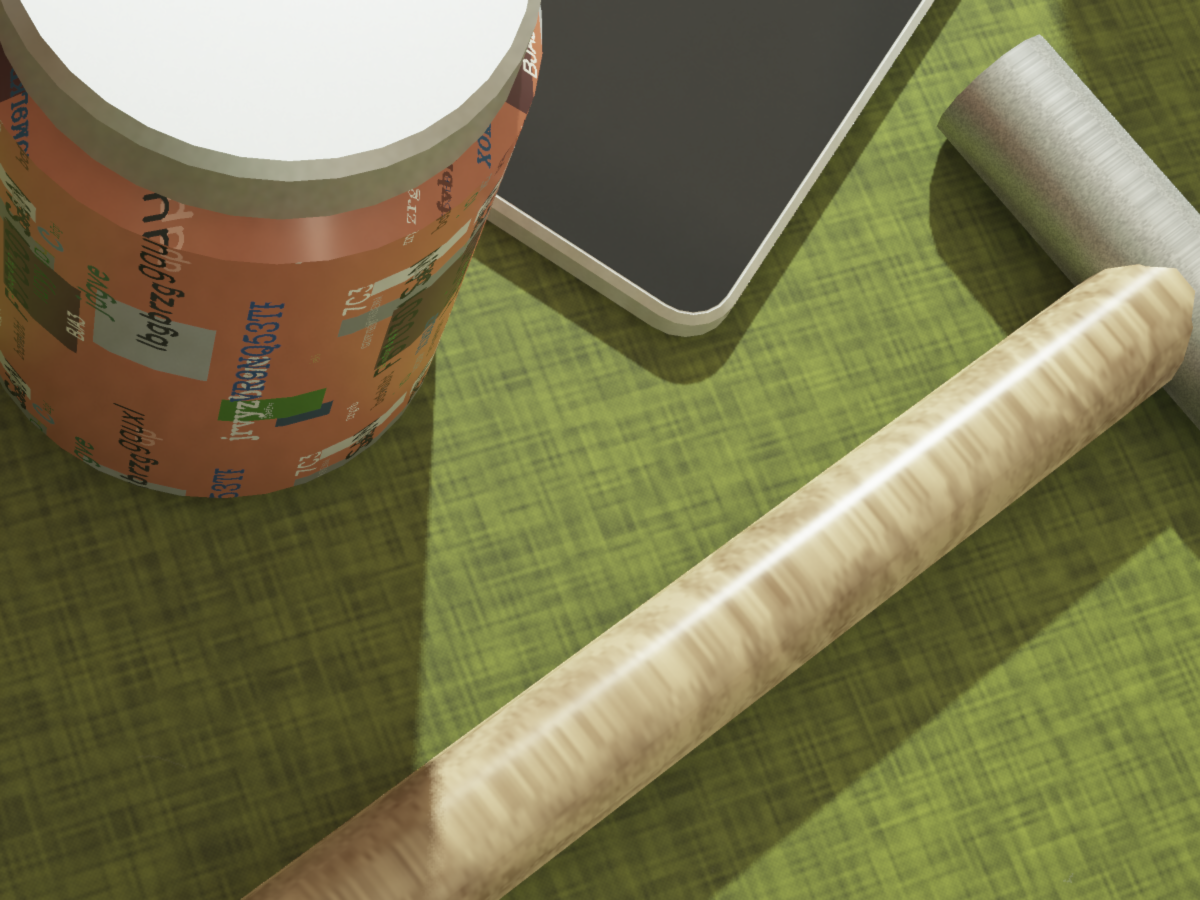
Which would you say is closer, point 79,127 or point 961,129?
point 79,127

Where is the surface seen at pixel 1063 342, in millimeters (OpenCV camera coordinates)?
(85, -20, 453)

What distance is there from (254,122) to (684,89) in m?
0.161

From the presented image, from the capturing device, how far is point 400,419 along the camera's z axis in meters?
0.445

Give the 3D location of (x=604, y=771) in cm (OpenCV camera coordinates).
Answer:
(0.1, 5.2, 40.4)

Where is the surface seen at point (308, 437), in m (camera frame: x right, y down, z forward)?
(-0.048, -0.002, 0.409)

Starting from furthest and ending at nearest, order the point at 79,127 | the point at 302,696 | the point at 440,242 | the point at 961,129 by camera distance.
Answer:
the point at 961,129 → the point at 302,696 → the point at 440,242 → the point at 79,127

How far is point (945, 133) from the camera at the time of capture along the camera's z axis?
0.485 meters

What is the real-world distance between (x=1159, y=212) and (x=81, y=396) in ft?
0.669

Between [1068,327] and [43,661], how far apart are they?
0.632 ft

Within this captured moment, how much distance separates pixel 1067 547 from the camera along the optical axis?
18.31 inches

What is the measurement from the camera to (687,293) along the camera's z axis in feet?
1.504

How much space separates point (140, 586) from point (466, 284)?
84mm

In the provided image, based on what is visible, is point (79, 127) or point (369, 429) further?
point (369, 429)

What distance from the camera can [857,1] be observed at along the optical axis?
492mm

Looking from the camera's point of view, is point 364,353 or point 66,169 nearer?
point 66,169

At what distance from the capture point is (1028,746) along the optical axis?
44.8cm

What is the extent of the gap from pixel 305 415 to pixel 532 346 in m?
0.068

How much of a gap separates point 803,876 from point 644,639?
0.053 m

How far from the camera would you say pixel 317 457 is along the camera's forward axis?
0.421 metres

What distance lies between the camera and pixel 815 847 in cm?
43.2

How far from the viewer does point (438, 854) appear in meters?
0.390

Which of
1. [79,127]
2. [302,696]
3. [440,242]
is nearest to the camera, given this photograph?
[79,127]
